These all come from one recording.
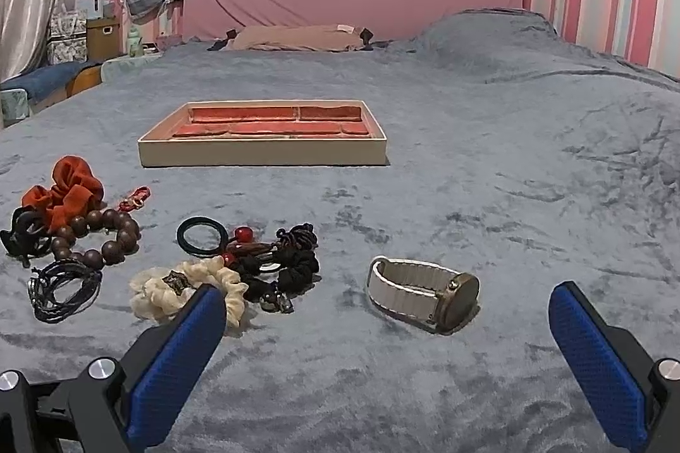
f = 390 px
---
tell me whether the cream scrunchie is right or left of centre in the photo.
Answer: Left.
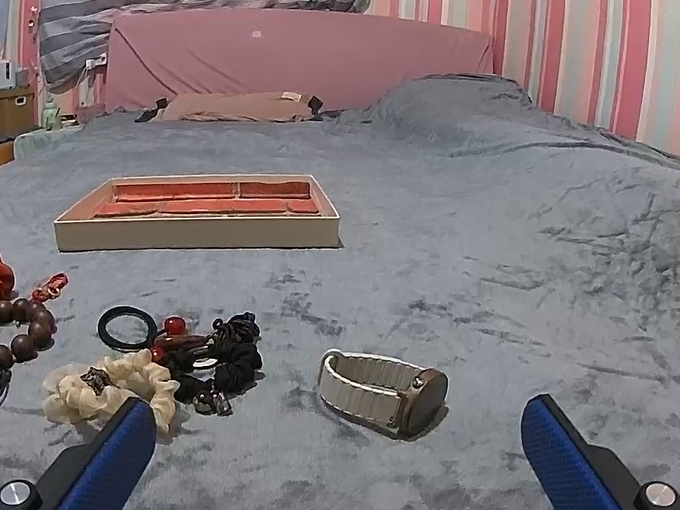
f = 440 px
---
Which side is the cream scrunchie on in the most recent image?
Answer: Left.
